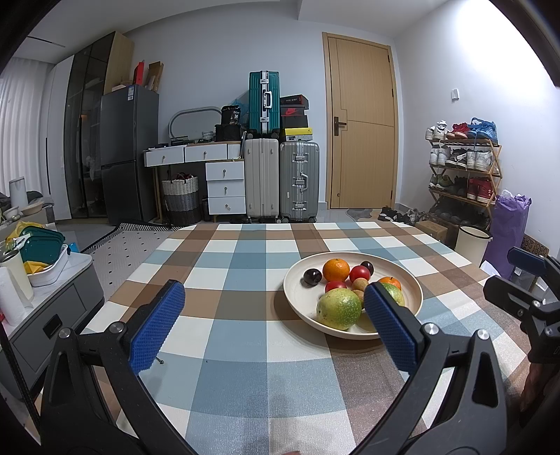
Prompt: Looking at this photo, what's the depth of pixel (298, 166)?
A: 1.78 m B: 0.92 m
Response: A

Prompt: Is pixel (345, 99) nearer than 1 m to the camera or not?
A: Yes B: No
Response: B

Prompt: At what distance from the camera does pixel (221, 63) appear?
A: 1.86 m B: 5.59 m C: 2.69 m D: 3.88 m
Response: A

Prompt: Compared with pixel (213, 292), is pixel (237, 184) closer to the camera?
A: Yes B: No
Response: B

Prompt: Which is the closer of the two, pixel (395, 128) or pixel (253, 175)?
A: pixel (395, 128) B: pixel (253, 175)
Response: B

